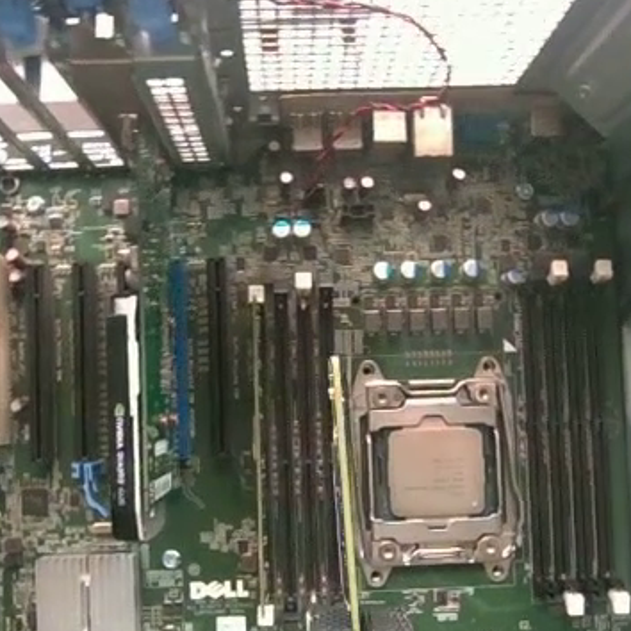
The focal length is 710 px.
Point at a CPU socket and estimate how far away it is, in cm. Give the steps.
Pixel: (432, 439)
Edge pixels: (428, 379), (441, 564)
Size in pixels = √((441 - 428)² + (564 - 379)²) = 185 px
Real size ≈ 8.4 cm
Depth = focal length · real size / size in pixels = 710 · 8.4 / 185 = 32.2 cm
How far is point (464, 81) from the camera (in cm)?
29.3
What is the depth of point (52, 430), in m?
0.32
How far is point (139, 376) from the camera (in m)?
0.26
